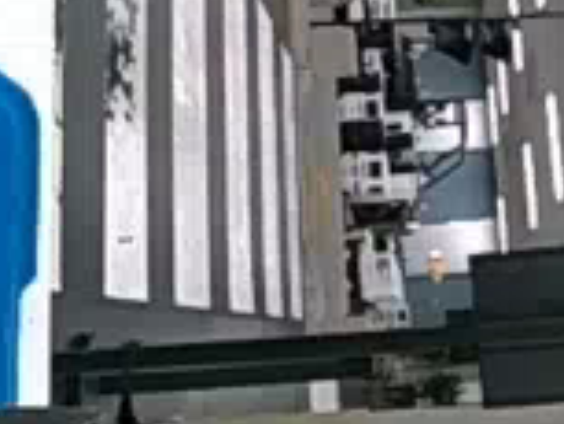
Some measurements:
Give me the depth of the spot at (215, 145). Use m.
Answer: The depth is 4.222 metres.
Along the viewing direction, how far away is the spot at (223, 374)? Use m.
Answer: 2.498 metres from the camera.
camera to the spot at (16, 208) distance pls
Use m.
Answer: The spot at (16, 208) sits about 0.518 metres away.
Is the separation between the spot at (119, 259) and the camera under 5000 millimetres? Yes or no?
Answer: yes
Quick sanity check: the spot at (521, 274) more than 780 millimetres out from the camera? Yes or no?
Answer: yes
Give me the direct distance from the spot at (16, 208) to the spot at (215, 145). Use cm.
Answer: Straight line: 372.4 centimetres.
